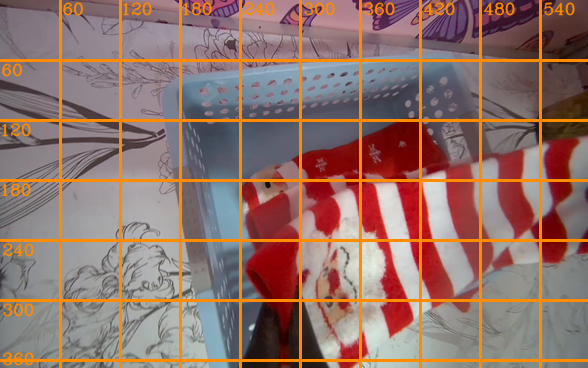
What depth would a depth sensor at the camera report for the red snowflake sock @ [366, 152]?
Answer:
10.0 in
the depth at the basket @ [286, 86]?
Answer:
7.7 in
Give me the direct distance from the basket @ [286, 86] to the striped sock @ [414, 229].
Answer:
6.0 in
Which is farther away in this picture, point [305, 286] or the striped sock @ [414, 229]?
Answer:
the striped sock @ [414, 229]
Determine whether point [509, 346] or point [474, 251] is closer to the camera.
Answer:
point [474, 251]
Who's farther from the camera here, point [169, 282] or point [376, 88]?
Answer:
point [376, 88]
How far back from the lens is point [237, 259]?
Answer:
8.5 in
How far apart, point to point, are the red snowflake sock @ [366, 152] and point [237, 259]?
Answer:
7.5 in
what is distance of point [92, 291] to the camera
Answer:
7.4 in
